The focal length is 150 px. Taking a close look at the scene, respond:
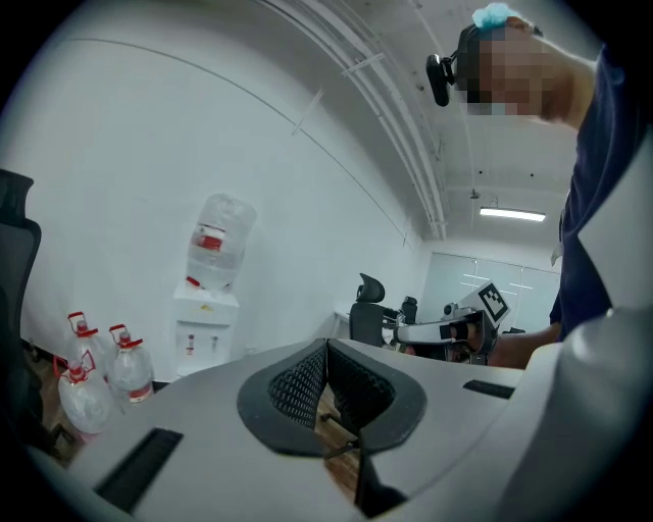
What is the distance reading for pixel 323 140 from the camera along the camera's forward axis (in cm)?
121.0

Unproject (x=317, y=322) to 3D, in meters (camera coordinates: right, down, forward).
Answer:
(-0.074, 0.592, 1.441)

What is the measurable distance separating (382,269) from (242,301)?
189.0cm

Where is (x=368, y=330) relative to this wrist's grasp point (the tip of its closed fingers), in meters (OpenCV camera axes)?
(0.245, 0.348, 0.726)

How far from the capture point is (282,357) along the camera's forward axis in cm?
7.9

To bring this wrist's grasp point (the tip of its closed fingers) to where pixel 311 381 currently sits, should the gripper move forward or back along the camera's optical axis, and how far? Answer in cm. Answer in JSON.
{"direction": "back", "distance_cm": 2.8}

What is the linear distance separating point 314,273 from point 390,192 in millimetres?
1808

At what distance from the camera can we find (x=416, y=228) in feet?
10.547

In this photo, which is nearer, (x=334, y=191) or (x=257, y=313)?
(x=257, y=313)

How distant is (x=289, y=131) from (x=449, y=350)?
4.878 feet

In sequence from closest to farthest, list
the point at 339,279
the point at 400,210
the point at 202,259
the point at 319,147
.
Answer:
the point at 202,259, the point at 319,147, the point at 339,279, the point at 400,210

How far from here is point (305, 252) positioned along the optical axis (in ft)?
4.100

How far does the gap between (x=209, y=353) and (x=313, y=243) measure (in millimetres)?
1049

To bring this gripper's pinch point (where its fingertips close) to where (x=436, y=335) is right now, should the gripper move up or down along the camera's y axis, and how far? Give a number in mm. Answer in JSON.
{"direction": "down", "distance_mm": 49}

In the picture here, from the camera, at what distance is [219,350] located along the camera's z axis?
61.7cm

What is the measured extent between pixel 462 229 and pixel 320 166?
3771mm

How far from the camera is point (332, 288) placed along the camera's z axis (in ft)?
4.988

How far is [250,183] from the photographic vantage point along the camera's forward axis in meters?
0.879

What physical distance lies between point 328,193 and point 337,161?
376mm

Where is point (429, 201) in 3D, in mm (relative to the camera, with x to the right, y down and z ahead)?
(1766, -1040, 2238)

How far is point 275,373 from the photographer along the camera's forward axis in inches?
2.47

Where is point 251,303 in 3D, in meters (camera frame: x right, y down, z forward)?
(-0.507, 0.283, 0.980)

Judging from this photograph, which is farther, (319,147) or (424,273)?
(424,273)

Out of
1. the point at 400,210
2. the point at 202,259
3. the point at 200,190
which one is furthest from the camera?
the point at 400,210

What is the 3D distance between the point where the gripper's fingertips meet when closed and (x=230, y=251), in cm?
70.3

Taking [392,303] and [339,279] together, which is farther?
[392,303]

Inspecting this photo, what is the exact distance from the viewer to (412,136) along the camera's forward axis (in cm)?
128.9
